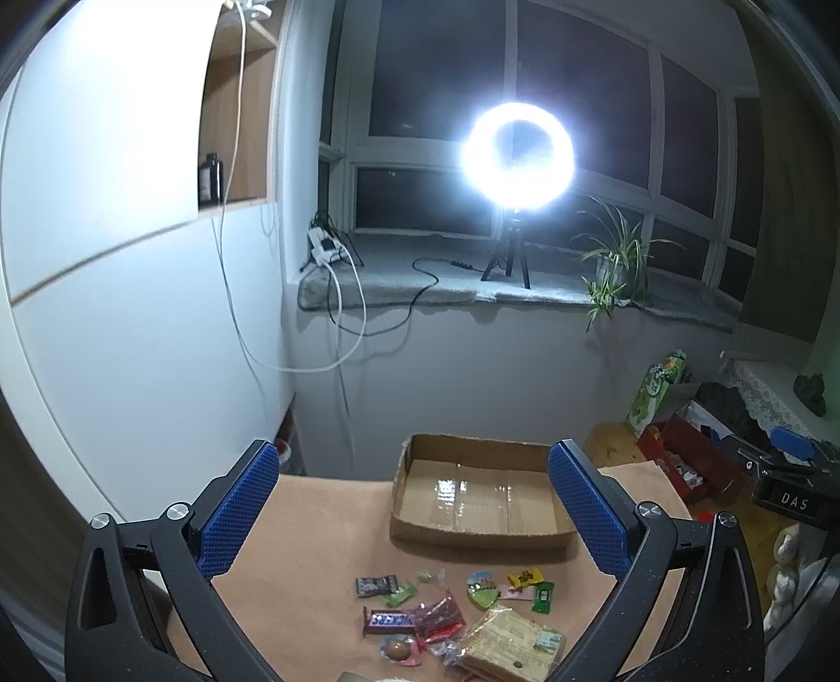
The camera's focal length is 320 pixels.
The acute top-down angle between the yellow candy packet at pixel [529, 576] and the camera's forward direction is 82 deg.
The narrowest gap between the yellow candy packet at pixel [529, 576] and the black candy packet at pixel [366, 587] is 141 mm.
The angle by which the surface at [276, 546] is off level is 0 deg.
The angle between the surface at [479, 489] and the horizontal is 1 deg.
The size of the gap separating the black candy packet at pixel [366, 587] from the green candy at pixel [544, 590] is 170 mm.
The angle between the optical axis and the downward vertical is 63 deg.
